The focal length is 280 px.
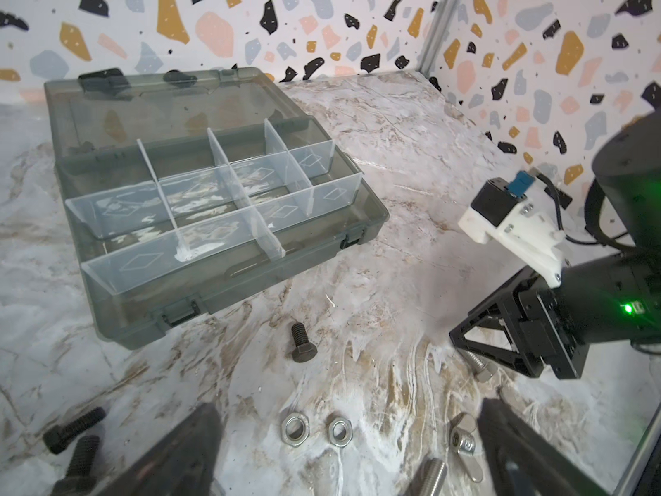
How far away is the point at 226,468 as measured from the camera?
0.226m

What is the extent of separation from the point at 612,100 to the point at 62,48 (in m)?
0.834

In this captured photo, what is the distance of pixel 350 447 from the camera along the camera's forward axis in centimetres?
24.6

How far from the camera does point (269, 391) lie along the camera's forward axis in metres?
0.260

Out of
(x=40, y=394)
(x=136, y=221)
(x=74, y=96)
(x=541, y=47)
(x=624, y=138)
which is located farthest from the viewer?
(x=541, y=47)

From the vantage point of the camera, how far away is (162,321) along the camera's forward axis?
0.248m

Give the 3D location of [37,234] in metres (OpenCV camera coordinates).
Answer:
(-0.296, -0.013, 0.306)

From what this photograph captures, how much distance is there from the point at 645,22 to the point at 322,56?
528 millimetres

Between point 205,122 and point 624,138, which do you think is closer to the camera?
point 624,138

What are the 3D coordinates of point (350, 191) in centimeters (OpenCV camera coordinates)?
(2.8, -6.8, 37.2)

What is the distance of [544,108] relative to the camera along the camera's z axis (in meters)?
0.537

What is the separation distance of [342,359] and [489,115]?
2.080ft

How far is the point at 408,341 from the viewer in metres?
0.307

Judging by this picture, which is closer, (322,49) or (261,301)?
(261,301)

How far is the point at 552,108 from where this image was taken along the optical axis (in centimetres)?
52.5

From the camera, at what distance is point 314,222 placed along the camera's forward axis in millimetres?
373

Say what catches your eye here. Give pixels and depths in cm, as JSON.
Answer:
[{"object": "grey organizer box", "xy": [233, 296], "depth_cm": 28.1}, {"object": "silver screw", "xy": [431, 476], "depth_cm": 23.4}, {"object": "black screw", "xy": [302, 343], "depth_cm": 27.4}, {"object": "wing nut", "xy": [463, 438], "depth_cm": 24.9}]

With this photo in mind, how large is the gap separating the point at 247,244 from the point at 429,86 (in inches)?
22.61
